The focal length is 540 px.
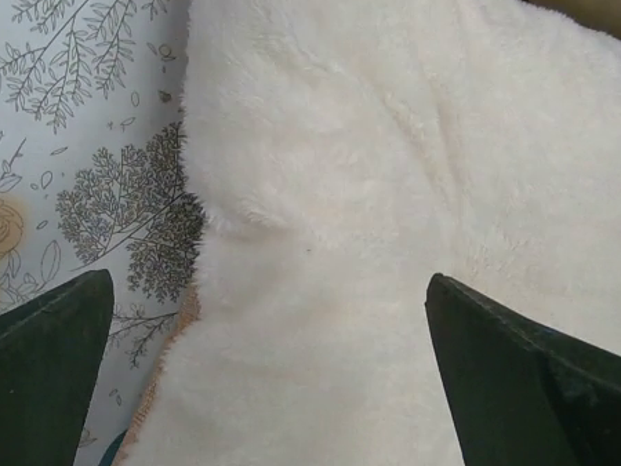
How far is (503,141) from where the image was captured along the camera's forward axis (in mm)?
260

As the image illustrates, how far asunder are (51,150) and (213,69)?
10.6 cm

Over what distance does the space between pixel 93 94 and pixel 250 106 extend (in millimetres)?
110

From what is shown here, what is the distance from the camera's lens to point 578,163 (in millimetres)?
279

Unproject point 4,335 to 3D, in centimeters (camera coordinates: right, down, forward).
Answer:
(-5.4, 1.8, 9.3)

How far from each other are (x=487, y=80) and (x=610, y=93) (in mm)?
80

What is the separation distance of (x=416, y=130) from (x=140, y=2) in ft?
0.507

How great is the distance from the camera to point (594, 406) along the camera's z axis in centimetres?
7.6

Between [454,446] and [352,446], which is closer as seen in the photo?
[352,446]

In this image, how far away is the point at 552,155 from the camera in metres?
0.273

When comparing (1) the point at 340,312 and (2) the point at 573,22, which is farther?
(2) the point at 573,22

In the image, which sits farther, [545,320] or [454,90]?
[545,320]

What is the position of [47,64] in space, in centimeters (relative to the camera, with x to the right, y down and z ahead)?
(-12.6, -8.1, 24.8)

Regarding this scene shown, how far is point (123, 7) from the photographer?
262mm

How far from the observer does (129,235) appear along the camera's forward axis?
27.5 cm

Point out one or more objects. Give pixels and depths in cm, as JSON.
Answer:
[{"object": "cushion", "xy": [396, 230], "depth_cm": 21.9}]

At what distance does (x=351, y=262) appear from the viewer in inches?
7.99

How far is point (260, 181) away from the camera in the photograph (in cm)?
19.4
